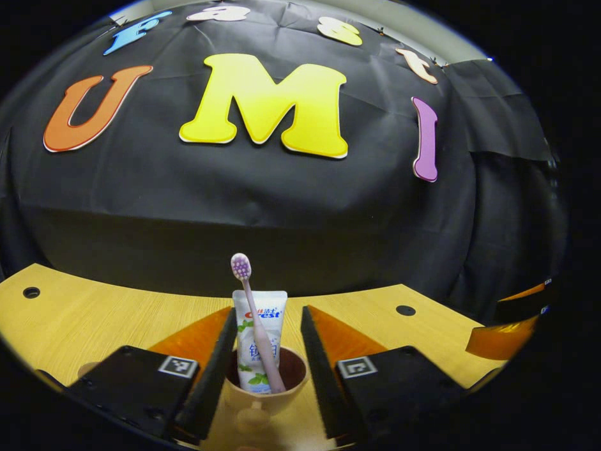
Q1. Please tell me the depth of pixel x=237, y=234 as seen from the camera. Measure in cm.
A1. I'd estimate 42.5 cm.

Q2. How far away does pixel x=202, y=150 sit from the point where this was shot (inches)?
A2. It's about 14.3 in away.

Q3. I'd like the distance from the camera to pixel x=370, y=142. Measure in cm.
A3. 47.7 cm.

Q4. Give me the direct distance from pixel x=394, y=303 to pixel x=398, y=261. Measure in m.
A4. My estimate is 0.177 m.

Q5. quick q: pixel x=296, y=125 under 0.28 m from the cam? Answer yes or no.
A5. No.

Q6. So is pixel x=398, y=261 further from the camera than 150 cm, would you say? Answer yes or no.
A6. No.

